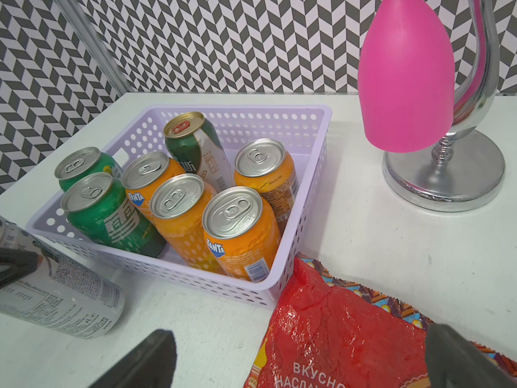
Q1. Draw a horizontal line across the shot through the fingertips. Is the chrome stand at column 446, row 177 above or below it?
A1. Above.

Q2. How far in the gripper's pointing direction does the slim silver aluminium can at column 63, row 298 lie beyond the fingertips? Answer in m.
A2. 0.106 m.

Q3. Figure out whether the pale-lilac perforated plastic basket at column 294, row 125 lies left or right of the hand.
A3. Right.

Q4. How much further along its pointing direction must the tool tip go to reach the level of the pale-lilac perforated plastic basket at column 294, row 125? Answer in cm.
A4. 31.8 cm.

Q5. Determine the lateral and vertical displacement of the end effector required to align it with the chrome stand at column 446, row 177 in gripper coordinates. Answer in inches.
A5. Right by 7.8 in and down by 1.9 in.

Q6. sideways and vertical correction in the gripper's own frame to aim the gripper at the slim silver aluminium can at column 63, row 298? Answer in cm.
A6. Left by 20.3 cm and down by 10.5 cm.

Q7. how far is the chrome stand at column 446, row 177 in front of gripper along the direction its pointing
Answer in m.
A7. 0.231 m.

